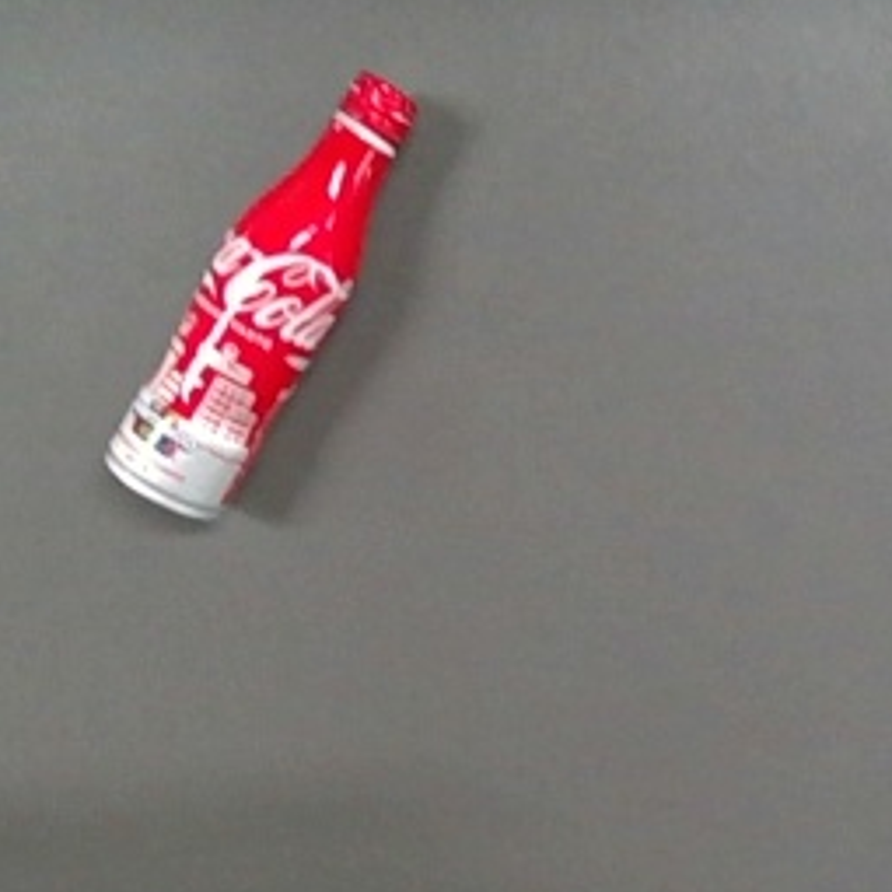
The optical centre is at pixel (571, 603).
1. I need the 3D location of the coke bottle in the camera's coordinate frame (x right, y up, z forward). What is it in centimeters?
(-12.2, 11.5, 52.2)
